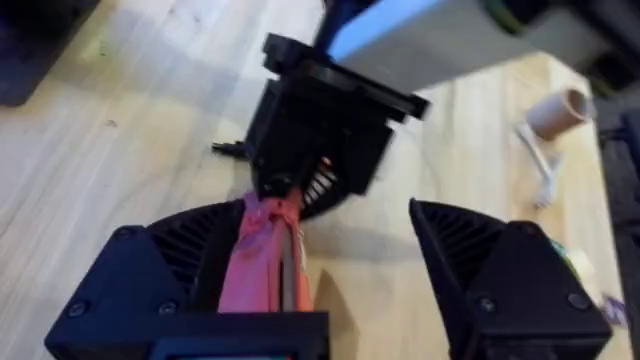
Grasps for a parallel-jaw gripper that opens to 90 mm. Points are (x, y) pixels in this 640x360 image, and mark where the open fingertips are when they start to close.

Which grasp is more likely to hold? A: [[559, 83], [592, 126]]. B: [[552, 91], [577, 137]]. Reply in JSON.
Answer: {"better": "B", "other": "slips"}

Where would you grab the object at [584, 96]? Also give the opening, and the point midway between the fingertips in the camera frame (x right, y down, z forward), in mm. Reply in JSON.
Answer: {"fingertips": [[543, 90], [575, 136]], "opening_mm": 80, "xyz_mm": [340, -89, 528]}

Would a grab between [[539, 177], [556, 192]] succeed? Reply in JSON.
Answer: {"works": true}

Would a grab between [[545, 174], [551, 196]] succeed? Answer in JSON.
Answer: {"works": false, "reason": "slips"}

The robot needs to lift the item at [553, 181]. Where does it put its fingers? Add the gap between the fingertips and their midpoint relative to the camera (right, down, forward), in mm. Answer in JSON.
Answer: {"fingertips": [[536, 181], [556, 201]], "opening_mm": 38, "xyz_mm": [297, 22, 490]}

